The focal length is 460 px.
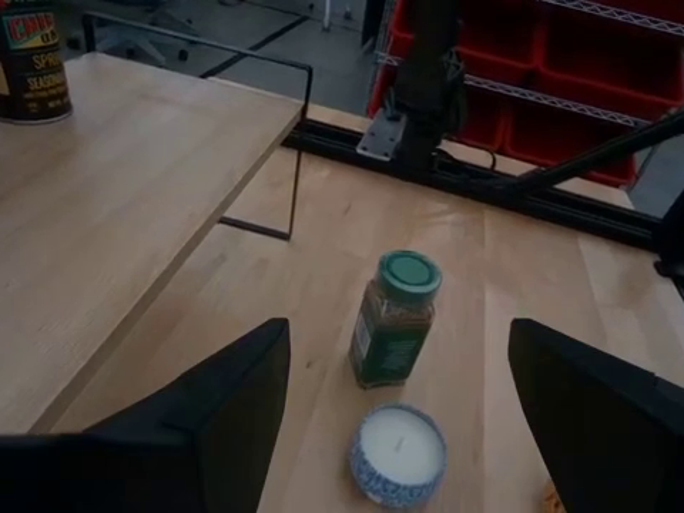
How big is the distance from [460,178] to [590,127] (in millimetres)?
1552

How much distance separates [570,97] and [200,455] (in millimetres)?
2051

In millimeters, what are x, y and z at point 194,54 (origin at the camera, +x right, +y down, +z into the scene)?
(-995, -1365, 3157)

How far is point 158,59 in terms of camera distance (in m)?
2.889

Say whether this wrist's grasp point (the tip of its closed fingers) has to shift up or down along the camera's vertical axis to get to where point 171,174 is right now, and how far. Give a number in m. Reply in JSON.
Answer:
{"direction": "up", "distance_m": 0.070}

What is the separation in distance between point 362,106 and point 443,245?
2.611 metres

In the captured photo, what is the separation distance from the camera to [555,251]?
57.3 cm

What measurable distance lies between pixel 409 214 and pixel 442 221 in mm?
43

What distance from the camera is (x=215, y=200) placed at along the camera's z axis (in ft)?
0.882

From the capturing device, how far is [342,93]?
121.61 inches

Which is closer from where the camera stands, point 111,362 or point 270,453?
point 270,453

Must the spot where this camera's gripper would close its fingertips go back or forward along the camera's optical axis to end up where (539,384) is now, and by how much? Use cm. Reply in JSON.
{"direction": "back", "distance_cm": 1.8}

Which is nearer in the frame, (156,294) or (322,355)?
(156,294)

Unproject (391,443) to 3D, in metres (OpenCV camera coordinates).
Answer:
(0.032, 0.121, 0.296)

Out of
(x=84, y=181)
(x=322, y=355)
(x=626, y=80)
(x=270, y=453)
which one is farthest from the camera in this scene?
(x=626, y=80)

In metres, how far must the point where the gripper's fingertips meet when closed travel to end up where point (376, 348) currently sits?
0.233

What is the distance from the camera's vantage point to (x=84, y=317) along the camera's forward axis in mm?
187

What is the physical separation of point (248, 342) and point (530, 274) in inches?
19.44

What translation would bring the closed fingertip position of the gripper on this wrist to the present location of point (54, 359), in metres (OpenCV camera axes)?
(-0.118, 0.017, 0.060)

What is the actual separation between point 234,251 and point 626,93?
71.56 inches

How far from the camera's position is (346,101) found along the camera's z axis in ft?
9.731

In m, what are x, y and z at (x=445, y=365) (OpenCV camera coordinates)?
(0.090, 0.094, 0.396)

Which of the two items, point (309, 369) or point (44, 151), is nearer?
point (44, 151)

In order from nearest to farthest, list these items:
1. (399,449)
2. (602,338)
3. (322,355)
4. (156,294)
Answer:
(156,294), (399,449), (322,355), (602,338)

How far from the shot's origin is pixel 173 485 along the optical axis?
5.5 centimetres

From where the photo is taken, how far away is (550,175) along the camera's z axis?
2.011ft

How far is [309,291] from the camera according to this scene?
44.0cm
